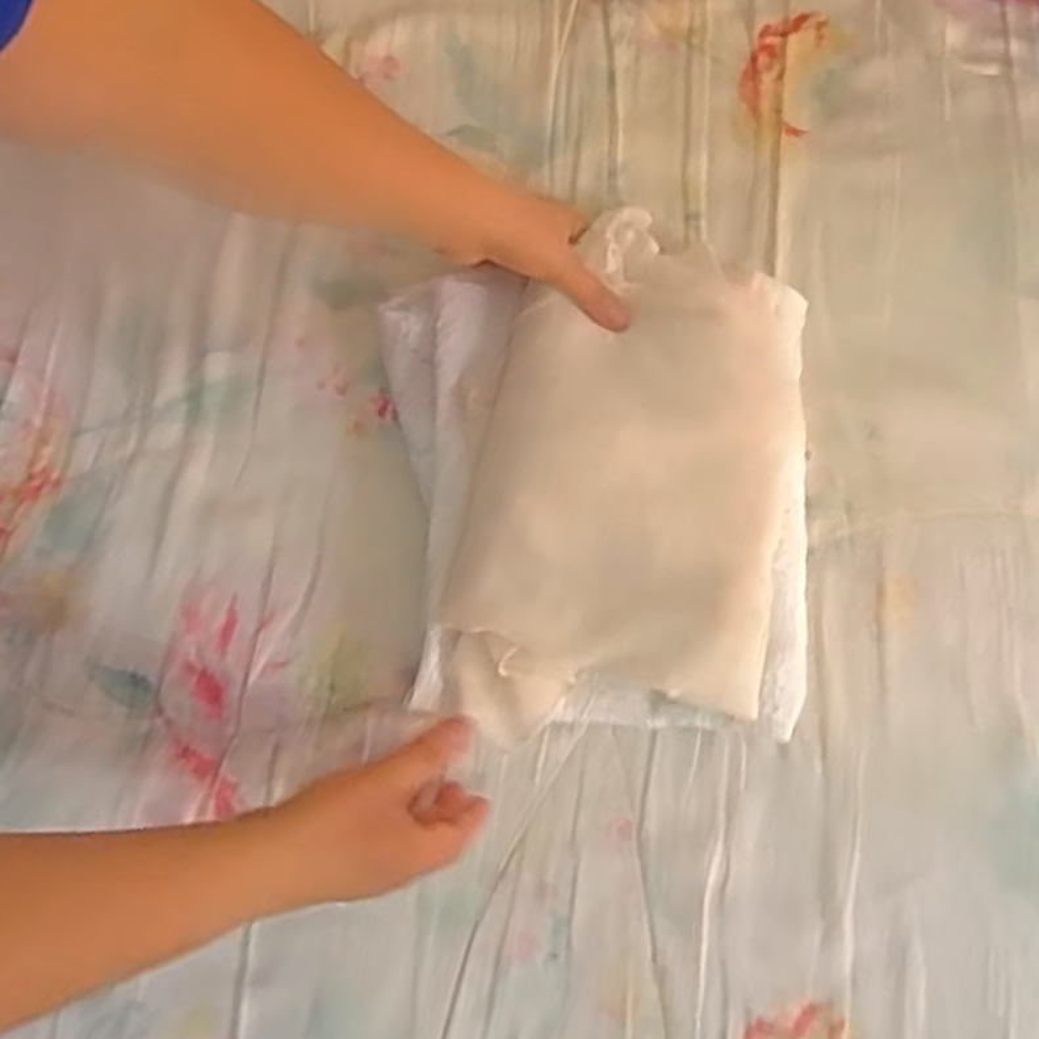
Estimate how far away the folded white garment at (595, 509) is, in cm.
54.7
